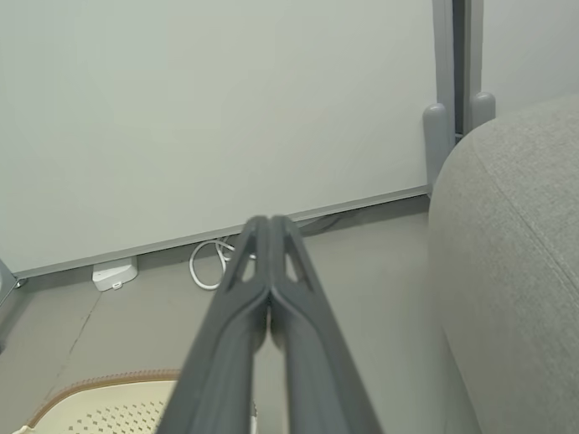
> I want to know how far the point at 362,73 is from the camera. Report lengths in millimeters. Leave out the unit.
666
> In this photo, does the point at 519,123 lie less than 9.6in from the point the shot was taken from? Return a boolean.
false
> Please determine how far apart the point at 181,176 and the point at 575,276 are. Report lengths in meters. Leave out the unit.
0.647
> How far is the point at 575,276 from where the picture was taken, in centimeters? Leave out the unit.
25.6
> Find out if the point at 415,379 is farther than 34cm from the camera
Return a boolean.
true
